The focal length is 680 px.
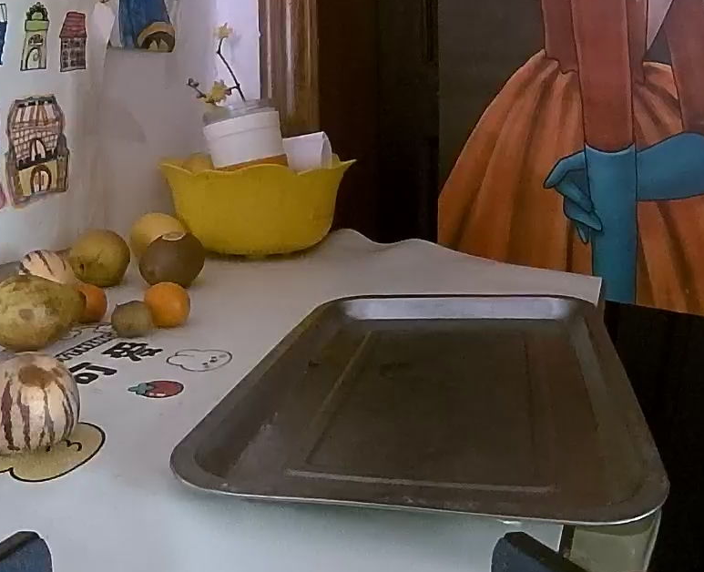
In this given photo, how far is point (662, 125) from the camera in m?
0.858

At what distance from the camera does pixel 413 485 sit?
0.275 m

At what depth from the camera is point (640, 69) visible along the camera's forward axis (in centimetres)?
85.3

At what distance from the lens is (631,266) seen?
3.011 ft

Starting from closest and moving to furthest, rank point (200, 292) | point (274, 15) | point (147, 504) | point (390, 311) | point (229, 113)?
point (147, 504)
point (390, 311)
point (200, 292)
point (229, 113)
point (274, 15)

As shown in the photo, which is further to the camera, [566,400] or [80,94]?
[80,94]

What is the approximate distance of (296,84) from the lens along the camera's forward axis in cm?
81.0

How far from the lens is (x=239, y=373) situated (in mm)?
406

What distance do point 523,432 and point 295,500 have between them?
0.130 meters

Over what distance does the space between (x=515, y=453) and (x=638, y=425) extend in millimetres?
60

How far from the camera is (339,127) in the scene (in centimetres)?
88.6

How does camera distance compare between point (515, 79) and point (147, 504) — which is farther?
point (515, 79)

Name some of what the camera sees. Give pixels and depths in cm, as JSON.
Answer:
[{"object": "yellow plastic bowl", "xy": [253, 207], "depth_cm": 67.4}, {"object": "striped cream-and-brown round fruit", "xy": [29, 402], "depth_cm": 27.9}, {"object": "empty dark metal tray", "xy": [608, 485], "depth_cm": 26.2}]

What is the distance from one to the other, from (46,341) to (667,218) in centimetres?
80.3

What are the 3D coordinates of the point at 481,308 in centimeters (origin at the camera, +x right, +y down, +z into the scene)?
(9.7, 1.5, 50.6)

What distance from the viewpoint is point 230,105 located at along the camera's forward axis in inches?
30.28

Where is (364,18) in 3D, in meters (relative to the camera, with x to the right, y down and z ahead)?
(0.026, -0.388, 0.936)

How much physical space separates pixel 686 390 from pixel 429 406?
2.388 feet
